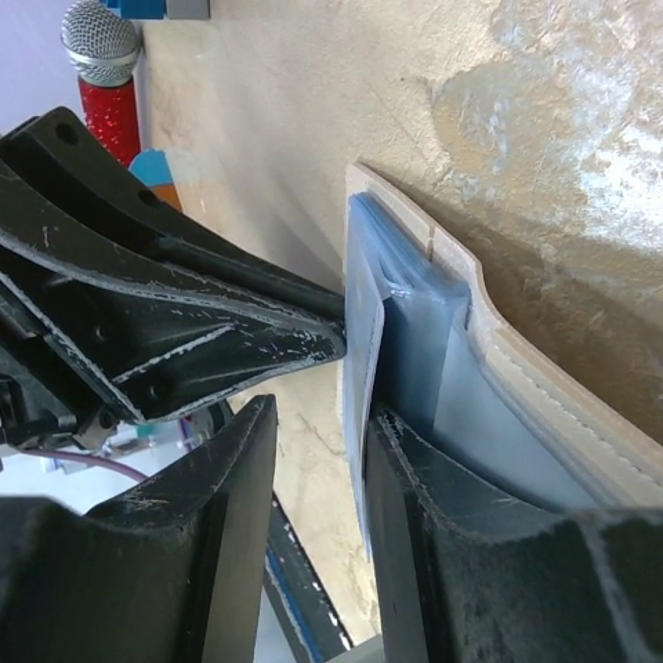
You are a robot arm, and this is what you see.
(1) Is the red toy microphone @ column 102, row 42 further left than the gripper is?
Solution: yes
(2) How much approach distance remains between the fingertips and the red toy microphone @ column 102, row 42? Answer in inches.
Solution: About 11.7 in.
